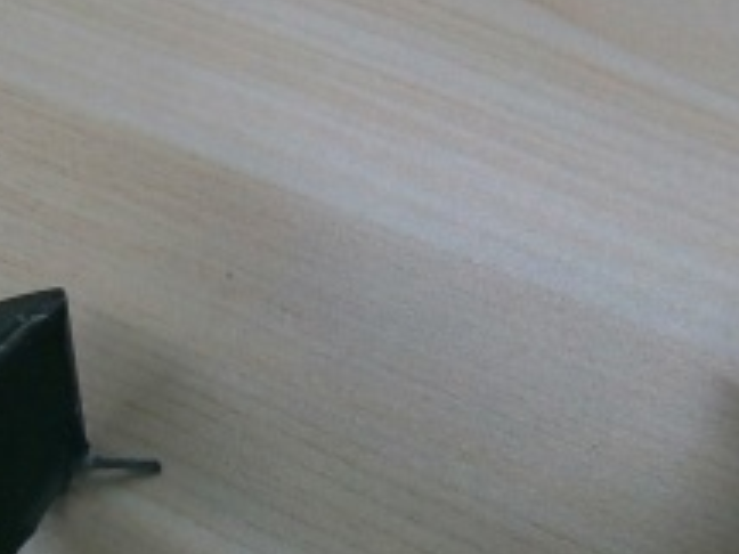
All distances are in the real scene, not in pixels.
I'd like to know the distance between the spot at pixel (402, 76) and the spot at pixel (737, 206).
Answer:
About 57 millimeters
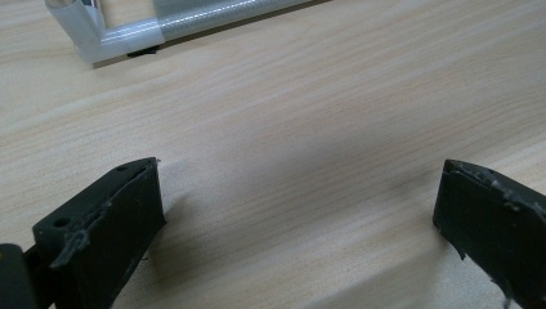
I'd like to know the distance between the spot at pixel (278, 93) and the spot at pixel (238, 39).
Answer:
About 38 millimeters
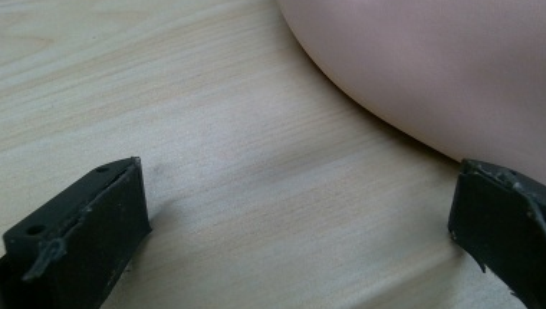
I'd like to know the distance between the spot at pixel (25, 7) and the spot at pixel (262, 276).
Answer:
About 159 millimeters
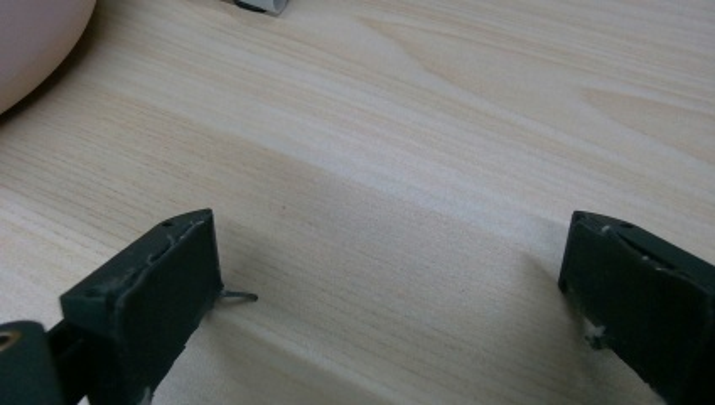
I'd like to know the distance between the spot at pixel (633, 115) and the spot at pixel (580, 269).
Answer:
About 79 millimeters
